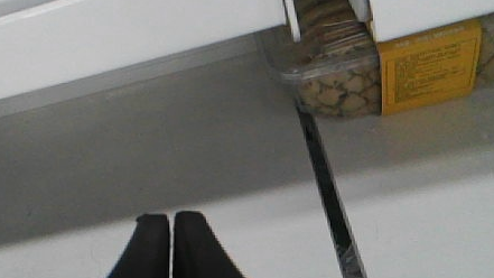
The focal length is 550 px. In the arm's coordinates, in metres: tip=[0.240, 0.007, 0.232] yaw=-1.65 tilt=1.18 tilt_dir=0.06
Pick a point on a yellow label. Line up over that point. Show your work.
Yellow label: at (427, 66)
Spot straight below the gripper: below the image
Gap right in the image ≈ 0.145 m
Gap up in the image ≈ 0.272 m
Image right, in the arm's axes = (cos(yaw), sin(yaw)) = (cos(-1.65), sin(-1.65)) = (-0.079, -0.997)
Image up, in the arm's axes = (-sin(yaw), cos(yaw)) = (0.997, -0.079)
Move = gap right · image right + gap up · image up = 0.145 · (-0.079, -0.997) + 0.272 · (0.997, -0.079) = (0.260, -0.166) m
Target = tip + move = (0.240, 0.007) + (0.260, -0.166) = (0.500, -0.159) m
Length of the move = √(0.260² + (-0.166)²) = 0.308 m
Lined up before the move (within 0.02 m)? 0.308 ≥ 0.02, so no
